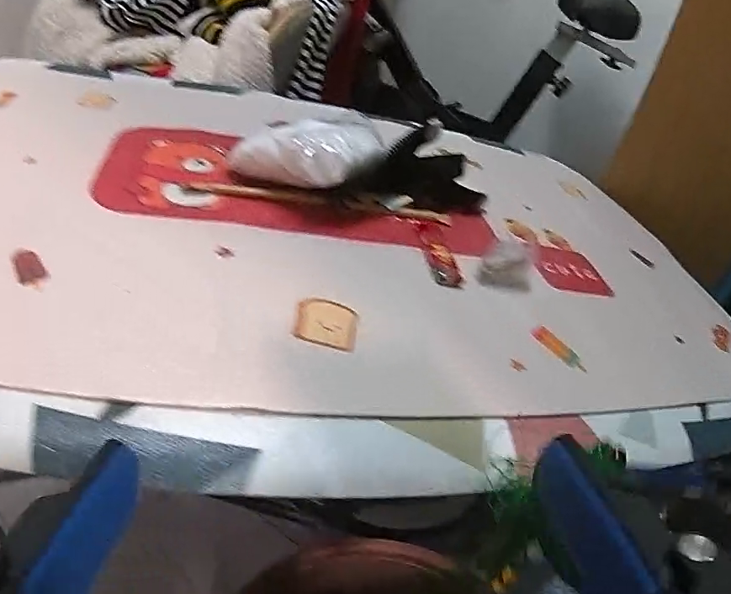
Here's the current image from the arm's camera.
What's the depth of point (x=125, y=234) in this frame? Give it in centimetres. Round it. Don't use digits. Thirty-four centimetres.
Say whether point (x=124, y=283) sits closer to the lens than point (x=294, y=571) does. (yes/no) Yes.
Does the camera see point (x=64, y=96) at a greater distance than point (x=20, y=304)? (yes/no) Yes.
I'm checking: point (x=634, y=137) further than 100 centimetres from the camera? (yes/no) No.
